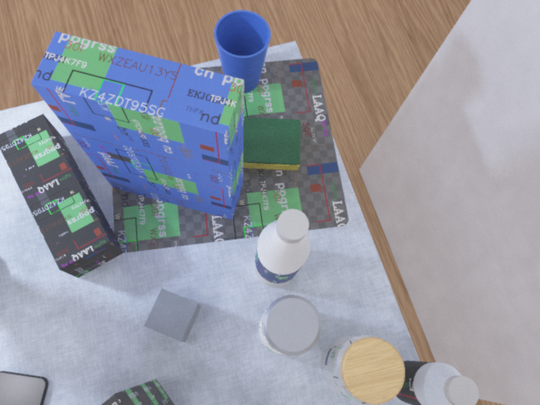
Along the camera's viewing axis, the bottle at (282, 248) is 0.474 m out.
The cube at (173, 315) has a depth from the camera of 0.579 m.
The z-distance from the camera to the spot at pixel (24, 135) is 0.616 m.
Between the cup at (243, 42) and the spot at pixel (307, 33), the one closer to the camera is the cup at (243, 42).
